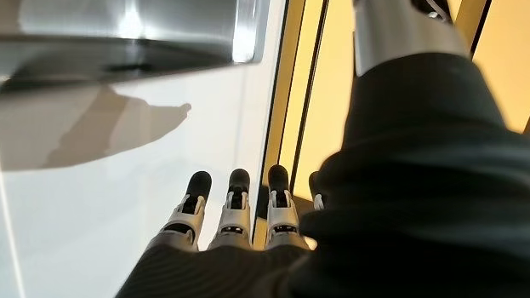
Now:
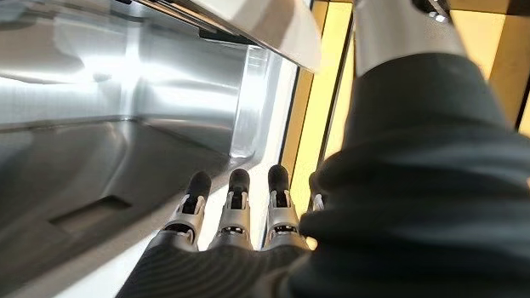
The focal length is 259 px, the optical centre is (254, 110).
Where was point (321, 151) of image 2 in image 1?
[313, 55]
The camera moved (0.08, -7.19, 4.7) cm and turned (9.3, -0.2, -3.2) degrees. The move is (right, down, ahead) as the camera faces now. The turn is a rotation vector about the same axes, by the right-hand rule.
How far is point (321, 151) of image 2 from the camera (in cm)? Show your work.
Match in image 1: (313, 55)
Lens distortion: small
Without the rotation = (313, 55) rotated by (-9.3, 0.2, 3.2) degrees = (315, 101)
Parallax in y = 101 - 151 = -50 px
Pixels from centre = 101 - 110 = -9 px
Depth = (focal length * move down - pixels from centre * move ahead) / parallax = (259 * (-7.19) - (-9) * 4.7) / (-50) = (-1862.21 - (-42.3)) / (-50) = -1819.91 / (-50) = 36.4 cm
